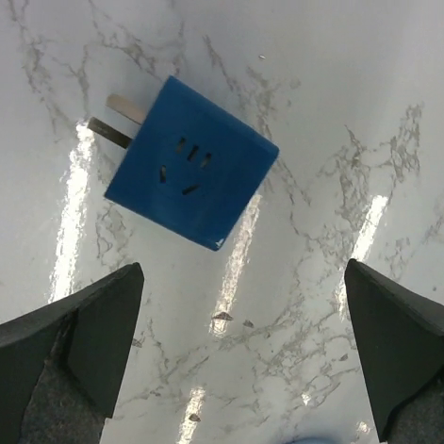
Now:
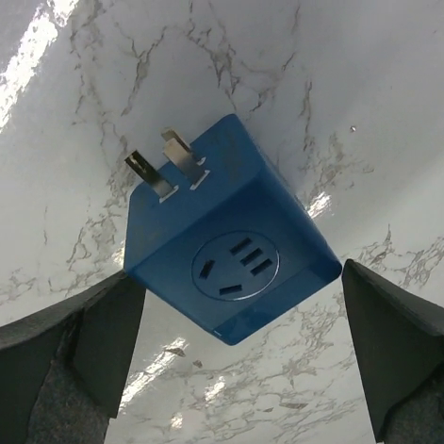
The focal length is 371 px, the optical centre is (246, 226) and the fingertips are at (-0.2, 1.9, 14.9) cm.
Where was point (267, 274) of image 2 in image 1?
[214, 166]
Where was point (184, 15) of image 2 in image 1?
[93, 31]
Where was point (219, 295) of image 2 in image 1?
[183, 195]
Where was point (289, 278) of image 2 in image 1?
[234, 168]
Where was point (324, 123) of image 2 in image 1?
[235, 62]
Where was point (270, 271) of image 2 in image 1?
[214, 162]
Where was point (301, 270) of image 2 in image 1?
[240, 159]
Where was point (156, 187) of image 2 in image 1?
[128, 146]
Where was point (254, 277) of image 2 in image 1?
[206, 171]
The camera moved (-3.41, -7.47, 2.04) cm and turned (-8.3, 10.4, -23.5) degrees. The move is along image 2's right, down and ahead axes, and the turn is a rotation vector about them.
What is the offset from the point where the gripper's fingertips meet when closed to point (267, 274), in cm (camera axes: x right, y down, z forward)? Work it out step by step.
In image 1: (214, 166)
Lens distortion: small
Corrected for the turn = (214, 166) rotated by (8.3, -10.4, 23.5) degrees = (184, 85)
Shift in y = 85 - 274 = -189 px
Pixels from centre = 85 - 226 = -141 px
Depth = (focal length · move down - pixels from centre · move ahead) / shift = (371 · (-7.47) - (-141) · 2.04) / (-189) = (-2771.37 - (-287.64)) / (-189) = -2483.73 / (-189) = 13.1 cm
Right of the camera = (x - centre x) · depth / focal length = (267 - 246) · 13.1 / 371 = 0.7 cm
Down from the camera = (y - centre y) · depth / focal length = (274 - 226) · 13.1 / 371 = 1.7 cm
From the fingertips = (right, down, depth) - fingertips = (0.7, 1.7, 13.1) - (-0.2, 1.9, 14.9) = (0.9, -0.2, -1.8) cm
Between the fingers? maybe
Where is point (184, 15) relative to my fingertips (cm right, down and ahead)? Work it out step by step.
In image 1: (93, 31)
Lens distortion: small
Corrected for the turn = (93, 31) rotated by (8.3, -10.4, 23.5) degrees = (111, -134)
Shift in y = -134 - 15 = -149 px
Pixels from centre = -134 - 226 = -360 px
Depth = (focal length · move down - pixels from centre · move ahead) / shift = (371 · (-7.47) - (-360) · 2.04) / (-149) = (-2771.37 - (-734.4)) / (-149) = -2036.97 / (-149) = 13.7 cm
Right of the camera = (x - centre x) · depth / focal length = (184 - 246) · 13.7 / 371 = -2.3 cm
Down from the camera = (y - centre y) · depth / focal length = (15 - 226) · 13.7 / 371 = -7.8 cm
From the fingertips = (right, down, depth) - fingertips = (-2.3, -7.8, 13.7) - (-0.2, 1.9, 14.9) = (-2.1, -9.7, -1.2) cm
Between the fingers? no
